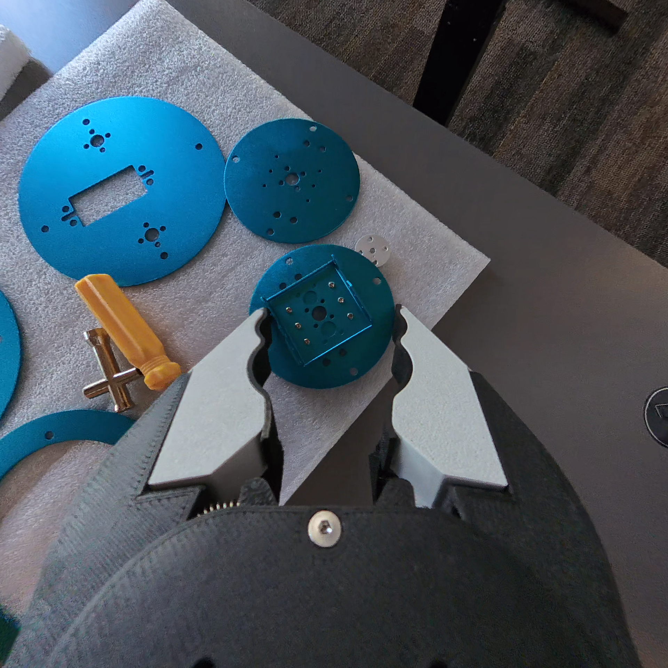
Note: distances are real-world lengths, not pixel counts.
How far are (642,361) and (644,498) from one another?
74 millimetres

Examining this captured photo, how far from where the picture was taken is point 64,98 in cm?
17.4

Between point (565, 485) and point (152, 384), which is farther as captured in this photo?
point (152, 384)

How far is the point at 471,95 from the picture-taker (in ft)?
3.192

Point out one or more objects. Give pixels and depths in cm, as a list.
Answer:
- medium blue disc [291, 181]: 16.7 cm
- small blue disc [376, 325]: 14.8 cm
- metal cross wrench [108, 372]: 14.5 cm
- white foam sheet [181, 72]: 17.8 cm
- small silver hub [372, 247]: 16.0 cm
- yellow-handled screwdriver [122, 325]: 14.1 cm

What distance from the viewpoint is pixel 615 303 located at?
0.164 metres

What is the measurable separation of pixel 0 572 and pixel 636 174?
1.580 metres

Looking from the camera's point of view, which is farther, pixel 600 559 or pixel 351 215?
pixel 351 215

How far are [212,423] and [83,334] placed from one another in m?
0.136

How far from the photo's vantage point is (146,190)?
0.545ft

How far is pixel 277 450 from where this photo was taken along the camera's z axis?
14.6 cm

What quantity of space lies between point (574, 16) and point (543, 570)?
5.739ft

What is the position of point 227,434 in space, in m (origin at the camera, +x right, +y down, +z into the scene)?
(-0.027, 0.026, 0.072)

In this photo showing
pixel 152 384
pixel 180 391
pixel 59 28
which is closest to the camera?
pixel 180 391

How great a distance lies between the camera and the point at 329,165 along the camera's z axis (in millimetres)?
167

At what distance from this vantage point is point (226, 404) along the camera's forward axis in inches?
3.14

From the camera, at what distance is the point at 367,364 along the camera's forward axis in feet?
0.483

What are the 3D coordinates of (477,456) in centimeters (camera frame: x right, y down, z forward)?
(3.4, 2.9, 6.6)
